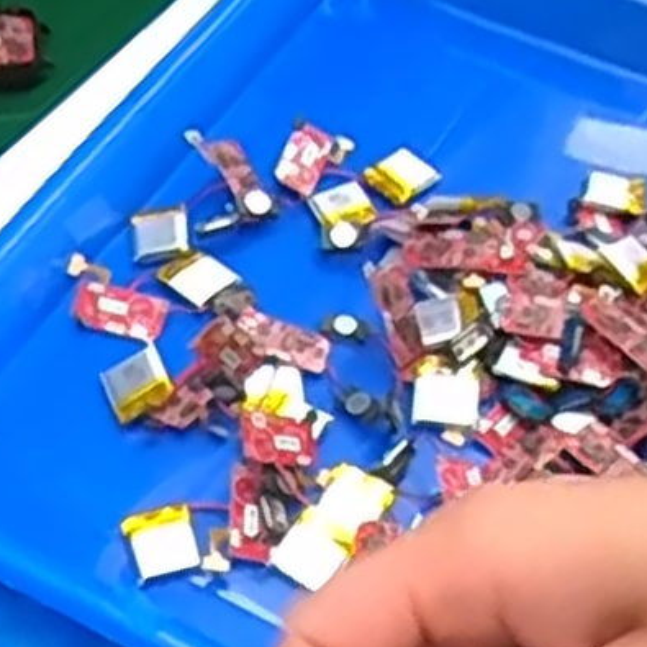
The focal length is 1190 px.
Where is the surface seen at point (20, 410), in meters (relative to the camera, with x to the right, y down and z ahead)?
(-0.093, 0.027, 0.361)

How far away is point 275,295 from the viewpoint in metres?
0.40

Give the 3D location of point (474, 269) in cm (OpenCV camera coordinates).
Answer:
(4.8, -1.6, 39.2)

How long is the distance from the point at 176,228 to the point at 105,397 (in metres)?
0.07

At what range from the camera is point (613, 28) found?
1.596ft

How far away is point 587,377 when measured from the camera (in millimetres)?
371

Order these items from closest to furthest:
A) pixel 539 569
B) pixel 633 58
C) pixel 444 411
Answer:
pixel 539 569
pixel 444 411
pixel 633 58

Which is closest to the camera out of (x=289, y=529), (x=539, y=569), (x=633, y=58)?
(x=539, y=569)

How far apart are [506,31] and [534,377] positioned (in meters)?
0.18

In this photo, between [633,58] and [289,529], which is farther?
[633,58]

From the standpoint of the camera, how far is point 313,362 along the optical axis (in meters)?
0.38

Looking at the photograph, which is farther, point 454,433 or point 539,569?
point 454,433

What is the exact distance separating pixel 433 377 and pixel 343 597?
0.16 m

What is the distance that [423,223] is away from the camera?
40.4cm

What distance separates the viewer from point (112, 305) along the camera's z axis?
383 millimetres

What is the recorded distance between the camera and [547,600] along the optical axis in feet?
0.67

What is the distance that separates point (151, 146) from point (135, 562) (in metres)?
0.15

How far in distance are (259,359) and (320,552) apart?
0.222 ft

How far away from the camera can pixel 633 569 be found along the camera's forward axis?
201 millimetres

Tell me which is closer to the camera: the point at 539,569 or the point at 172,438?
the point at 539,569

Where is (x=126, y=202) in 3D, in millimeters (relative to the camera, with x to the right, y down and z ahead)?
(-67, -40, 413)

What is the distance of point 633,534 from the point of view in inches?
8.05
